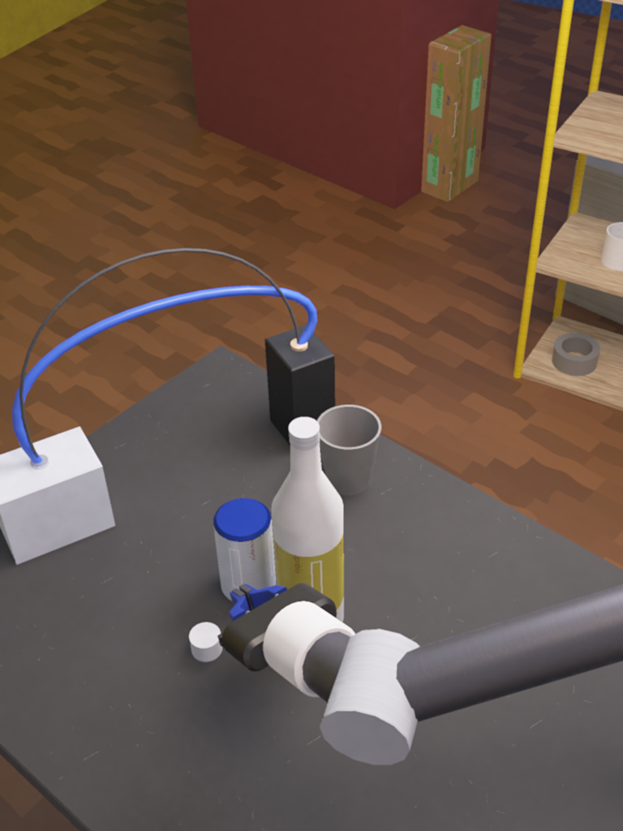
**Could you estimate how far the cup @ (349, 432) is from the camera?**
4.6 feet

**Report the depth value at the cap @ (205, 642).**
4.0 feet

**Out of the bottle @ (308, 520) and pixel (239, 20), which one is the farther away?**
Pixel (239, 20)

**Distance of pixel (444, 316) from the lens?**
9.4 feet

